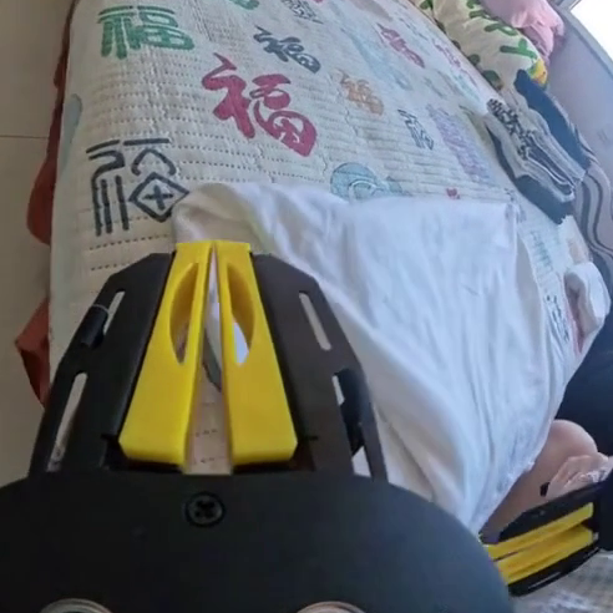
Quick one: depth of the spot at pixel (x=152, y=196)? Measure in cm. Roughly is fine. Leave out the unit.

19

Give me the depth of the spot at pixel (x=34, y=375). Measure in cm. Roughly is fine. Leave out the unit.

34

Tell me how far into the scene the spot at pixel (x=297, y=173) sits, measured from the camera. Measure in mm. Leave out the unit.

277

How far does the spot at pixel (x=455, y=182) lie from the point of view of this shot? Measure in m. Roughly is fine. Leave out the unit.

0.47

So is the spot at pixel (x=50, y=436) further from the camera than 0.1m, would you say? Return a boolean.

False

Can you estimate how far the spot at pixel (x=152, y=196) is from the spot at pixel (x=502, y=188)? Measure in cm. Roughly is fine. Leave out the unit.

65

